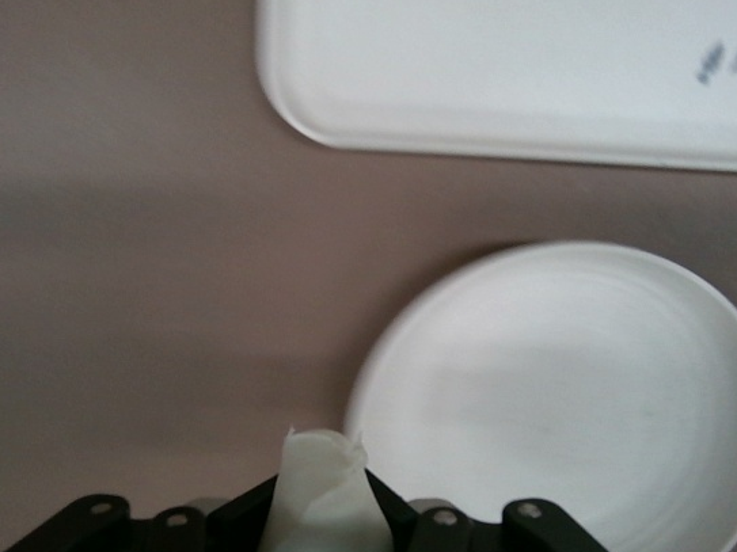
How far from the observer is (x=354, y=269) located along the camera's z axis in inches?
9.91

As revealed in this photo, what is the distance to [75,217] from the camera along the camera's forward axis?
0.816 ft

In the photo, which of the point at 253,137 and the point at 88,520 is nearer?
the point at 88,520

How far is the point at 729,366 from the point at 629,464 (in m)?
0.068

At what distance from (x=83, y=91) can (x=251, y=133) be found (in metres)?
0.078

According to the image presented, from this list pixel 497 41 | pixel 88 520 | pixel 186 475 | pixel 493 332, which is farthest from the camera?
pixel 186 475

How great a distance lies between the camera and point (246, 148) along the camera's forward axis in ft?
0.793

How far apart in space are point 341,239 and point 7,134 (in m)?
0.162

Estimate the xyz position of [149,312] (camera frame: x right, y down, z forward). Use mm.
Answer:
(-108, 18, 257)

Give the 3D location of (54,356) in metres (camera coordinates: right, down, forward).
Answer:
(-0.159, 0.041, 0.262)

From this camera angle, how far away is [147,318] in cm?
25.8

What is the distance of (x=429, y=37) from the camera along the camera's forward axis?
0.742 feet

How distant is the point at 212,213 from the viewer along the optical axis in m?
0.247

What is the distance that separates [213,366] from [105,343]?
0.056m

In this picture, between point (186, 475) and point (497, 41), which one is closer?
point (497, 41)

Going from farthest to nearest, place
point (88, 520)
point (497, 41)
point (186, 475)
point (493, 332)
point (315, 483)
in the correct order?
point (186, 475), point (493, 332), point (497, 41), point (315, 483), point (88, 520)

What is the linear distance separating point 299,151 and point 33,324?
0.525ft

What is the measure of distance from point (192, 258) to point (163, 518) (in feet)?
0.527

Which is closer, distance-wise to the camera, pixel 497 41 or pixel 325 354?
pixel 497 41

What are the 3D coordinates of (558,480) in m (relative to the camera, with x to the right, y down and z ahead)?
(0.098, 0.106, 0.269)

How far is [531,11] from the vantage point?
0.726ft

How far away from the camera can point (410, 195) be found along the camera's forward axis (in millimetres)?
245

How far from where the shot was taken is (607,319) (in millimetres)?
251
